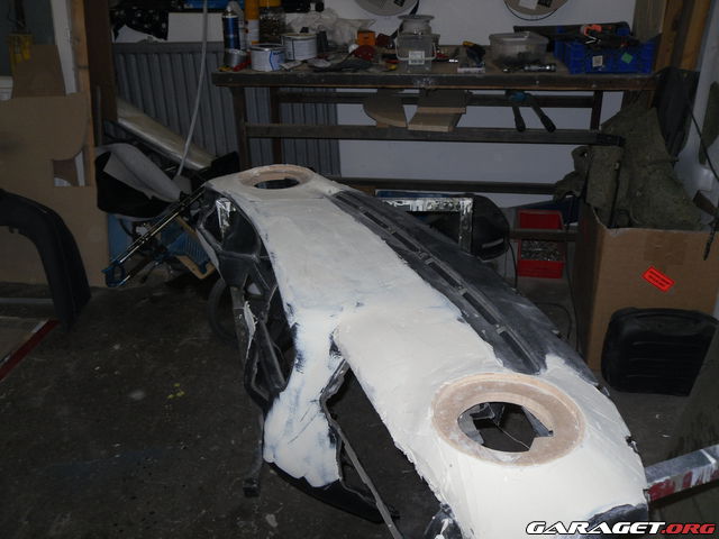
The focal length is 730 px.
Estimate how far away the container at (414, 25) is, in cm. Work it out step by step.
Edge pixels: (400, 23), (431, 25)
Actual span ≈ 11.9 cm
Apparent span = sqrt((431 - 400)^2 + (25 - 23)^2) = 31 px
Depth = focal length * actual span / apparent span = 730 * 11.9 / 31 = 280.2 cm
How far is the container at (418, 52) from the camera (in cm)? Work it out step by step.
Edge pixels: (395, 52), (436, 52)
Actual span ≈ 15.7 cm
Apparent span = 436 - 395 = 41 px
Depth = focal length * actual span / apparent span = 730 * 15.7 / 41 = 279.5 cm
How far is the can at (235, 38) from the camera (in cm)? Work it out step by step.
Edge pixels: (231, 0), (235, 68)
Actual span ≈ 28.1 cm
Apparent span = sqrt((235 - 231)^2 + (68 - 0)^2) = 68 px
Depth = focal length * actual span / apparent span = 730 * 28.1 / 68 = 301.7 cm
